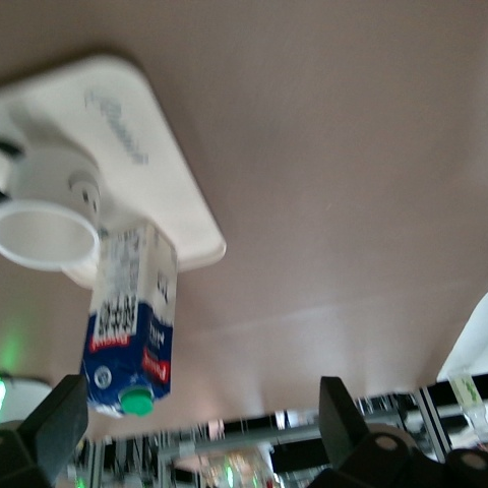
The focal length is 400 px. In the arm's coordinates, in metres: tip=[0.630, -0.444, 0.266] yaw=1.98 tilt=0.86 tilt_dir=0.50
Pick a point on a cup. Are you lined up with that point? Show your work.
Cup: pixel (43, 221)
Where the gripper would land if lowered vertically: (177, 60)
Gap right in the image ≈ -0.143 m
Gap up in the image ≈ -0.113 m
Image right, in the arm's axes = (cos(yaw), sin(yaw)) = (cos(1.98), sin(1.98)) = (-0.398, 0.917)
Image up, in the arm's axes = (-sin(yaw), cos(yaw)) = (-0.917, -0.398)
Move = gap right · image right + gap up · image up = -0.143 · (-0.398, 0.917) + (-0.113) · (-0.917, -0.398) = (0.161, -0.086) m
Target = tip + move = (0.630, -0.444) + (0.161, -0.086) = (0.791, -0.530) m
Length of the move = √(0.161² + (-0.086)²) = 0.183 m
Lined up (within 0.02 m)? 0.183 ≥ 0.02, so no
